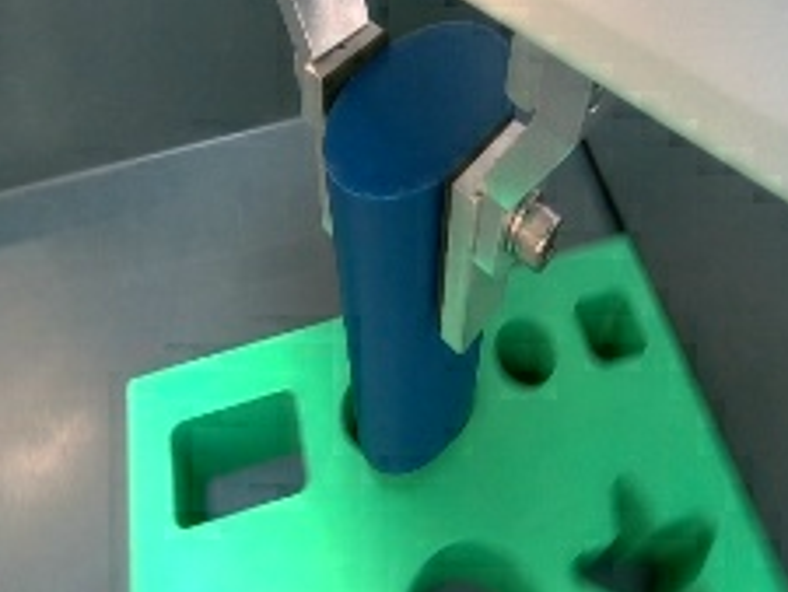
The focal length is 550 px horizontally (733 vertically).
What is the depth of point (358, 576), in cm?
20.3
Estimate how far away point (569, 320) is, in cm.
24.2
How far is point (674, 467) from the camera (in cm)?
21.6
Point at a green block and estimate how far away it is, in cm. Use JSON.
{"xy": [590, 488], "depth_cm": 21.4}
